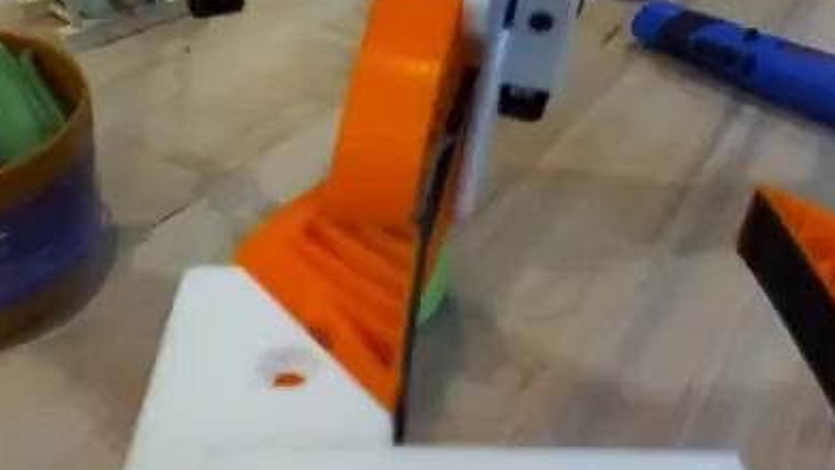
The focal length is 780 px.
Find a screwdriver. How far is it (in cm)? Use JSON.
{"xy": [814, 82], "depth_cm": 54.9}
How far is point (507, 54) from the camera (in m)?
0.242
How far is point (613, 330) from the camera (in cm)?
38.9
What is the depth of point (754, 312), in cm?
40.7
